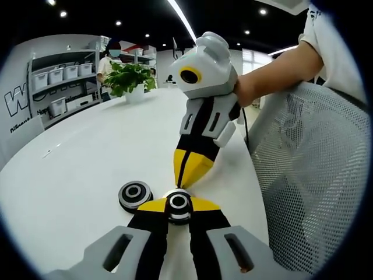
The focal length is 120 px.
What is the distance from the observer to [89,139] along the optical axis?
11.81 inches

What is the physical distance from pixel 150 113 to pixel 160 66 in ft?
18.666

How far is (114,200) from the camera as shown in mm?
138

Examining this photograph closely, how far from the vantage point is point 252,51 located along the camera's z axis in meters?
3.914

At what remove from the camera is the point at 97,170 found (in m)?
0.188

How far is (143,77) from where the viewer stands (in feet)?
2.267

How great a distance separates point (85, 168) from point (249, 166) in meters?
0.319

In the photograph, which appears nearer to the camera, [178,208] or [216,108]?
[178,208]

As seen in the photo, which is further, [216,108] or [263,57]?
[263,57]

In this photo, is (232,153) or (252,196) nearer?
(252,196)

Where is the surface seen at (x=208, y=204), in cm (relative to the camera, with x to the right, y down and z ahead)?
(2.0, 5.4, 9.5)

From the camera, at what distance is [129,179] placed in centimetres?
17.7

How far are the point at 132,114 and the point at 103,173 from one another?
15.14 inches

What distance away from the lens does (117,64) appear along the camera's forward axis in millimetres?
620

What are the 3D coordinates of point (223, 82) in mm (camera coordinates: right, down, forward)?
(47, -70, 127)

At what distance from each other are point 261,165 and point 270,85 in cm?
16.4

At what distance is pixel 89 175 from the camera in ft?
0.571
